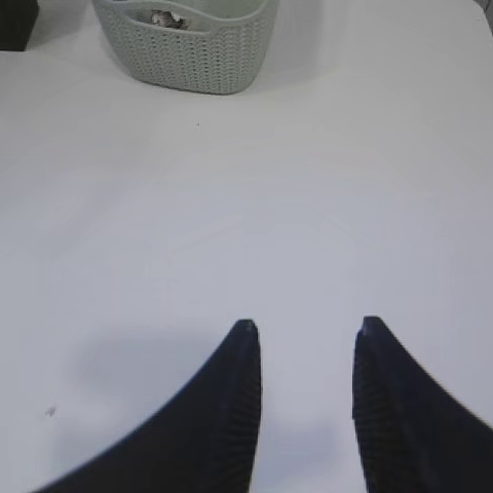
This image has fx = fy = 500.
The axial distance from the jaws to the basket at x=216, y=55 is 35.3 cm.
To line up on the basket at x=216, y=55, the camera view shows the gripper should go up.
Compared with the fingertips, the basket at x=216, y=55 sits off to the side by 6.9 cm left.
